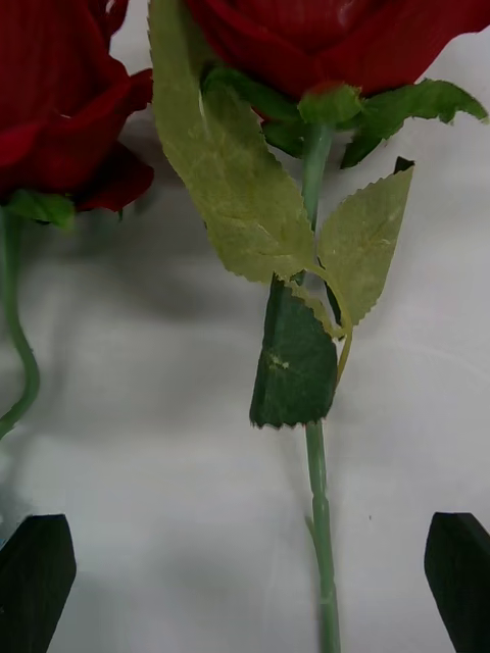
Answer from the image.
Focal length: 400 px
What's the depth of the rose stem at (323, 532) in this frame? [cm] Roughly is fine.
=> About 14 centimeters
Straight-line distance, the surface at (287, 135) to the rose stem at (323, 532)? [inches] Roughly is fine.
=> About 5 inches
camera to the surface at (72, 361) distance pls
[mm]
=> About 150 millimeters
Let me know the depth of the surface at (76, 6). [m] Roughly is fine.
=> About 0.08 meters
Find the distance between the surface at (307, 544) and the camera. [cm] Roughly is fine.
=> About 14 centimeters
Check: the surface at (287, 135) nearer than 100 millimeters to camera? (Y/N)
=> N
